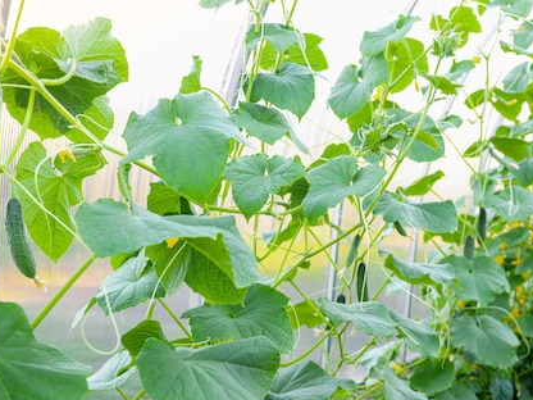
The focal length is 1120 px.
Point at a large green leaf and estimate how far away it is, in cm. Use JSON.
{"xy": [158, 230], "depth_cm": 101.0}
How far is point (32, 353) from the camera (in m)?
0.992
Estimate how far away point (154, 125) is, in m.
1.175
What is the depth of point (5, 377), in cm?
96.9
